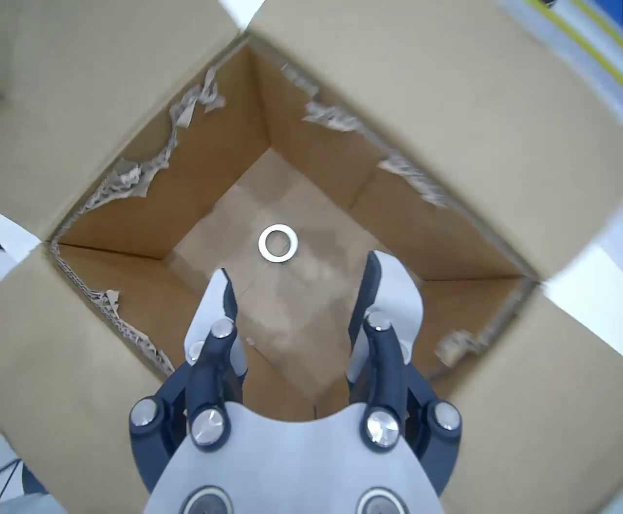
Operator: Is distance camera to the surface at <85, 452> smaller than 27 cm?
Robot: Yes.
Operator: Camera distance of the box located at <219, 146>? Use a full sentence.
Robot: The distance from the camera to the box located at <219, 146> is 24.9 cm.
Operator: Along the viewing direction, how far away is the surface at <147, 184>? Use a full sentence.
Robot: The range from the camera to the surface at <147, 184> is 20.8 cm.
Operator: Not the pixel distance, the real one: how far is the surface at <524, 94> from the surface at <121, 343>? Use a full sentence.
Robot: The real-world distance between the surface at <524, 94> and the surface at <121, 343> is approximately 34.7 cm.
Operator: What's the distance from my viewpoint to the surface at <111, 324>? Use a full sentence.
Robot: Relative to the camera, the surface at <111, 324> sits at a depth of 16.7 cm.
Operator: Is the surface at <524, 94> set back farther from the camera than the surface at <273, 138>?
Robot: No.
Operator: How much distance separates the camera from the surface at <469, 185>? Use a full sentence.
Robot: The range from the camera to the surface at <469, 185> is 17.5 cm.
Operator: Estimate how far from the lens the surface at <121, 343> is. Use a full sentence.
Robot: The photo places the surface at <121, 343> at a depth of 16.3 cm.
